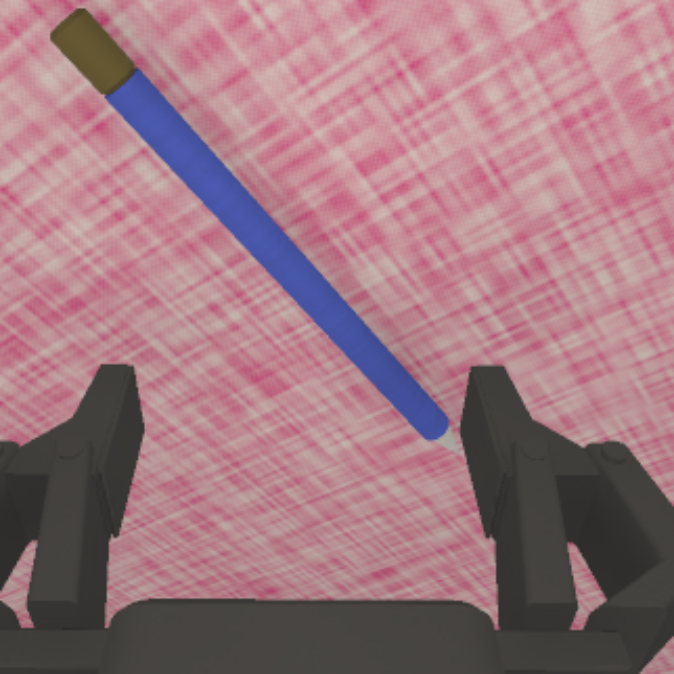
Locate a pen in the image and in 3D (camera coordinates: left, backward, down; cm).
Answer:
(243, 216), at (2.0, -14.5, -2.6)

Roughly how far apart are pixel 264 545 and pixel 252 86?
16.4cm

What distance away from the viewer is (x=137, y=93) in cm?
12.6

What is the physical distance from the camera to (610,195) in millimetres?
152

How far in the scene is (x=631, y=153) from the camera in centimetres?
14.5

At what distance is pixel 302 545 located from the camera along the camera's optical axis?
0.246 meters

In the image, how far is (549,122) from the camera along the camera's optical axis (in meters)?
0.140

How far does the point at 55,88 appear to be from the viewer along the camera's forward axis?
0.133 metres

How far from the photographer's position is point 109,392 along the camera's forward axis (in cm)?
14.7

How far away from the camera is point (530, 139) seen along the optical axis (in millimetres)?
142

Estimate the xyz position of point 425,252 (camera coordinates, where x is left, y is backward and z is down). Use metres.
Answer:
(-0.021, -0.162, -0.020)

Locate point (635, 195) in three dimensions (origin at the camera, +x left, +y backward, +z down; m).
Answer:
(-0.065, -0.152, -0.031)
